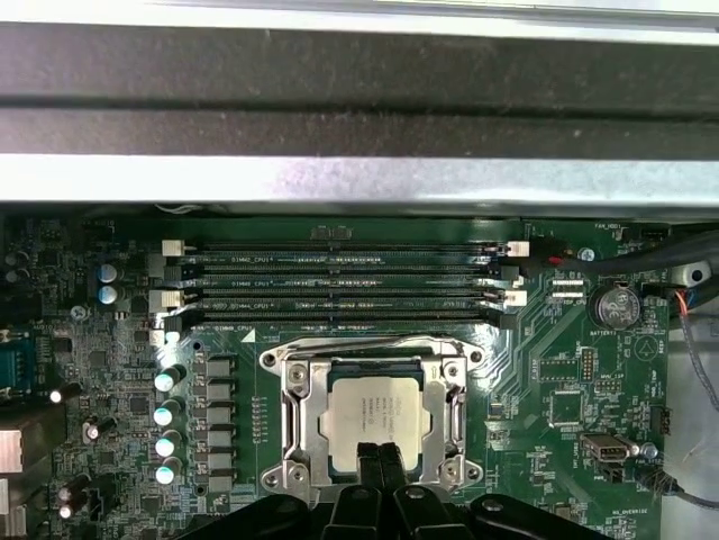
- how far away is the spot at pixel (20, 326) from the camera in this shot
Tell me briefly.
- Looks like 19.0 centimeters.
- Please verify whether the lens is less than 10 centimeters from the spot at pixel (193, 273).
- No.
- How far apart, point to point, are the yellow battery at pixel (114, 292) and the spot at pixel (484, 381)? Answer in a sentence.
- There isn't a yellow battery in this view.
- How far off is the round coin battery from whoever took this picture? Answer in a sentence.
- It's roughly 20.4 centimeters from the lens.
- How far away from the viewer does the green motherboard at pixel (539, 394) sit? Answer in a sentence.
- I'd say 20.9 centimeters.
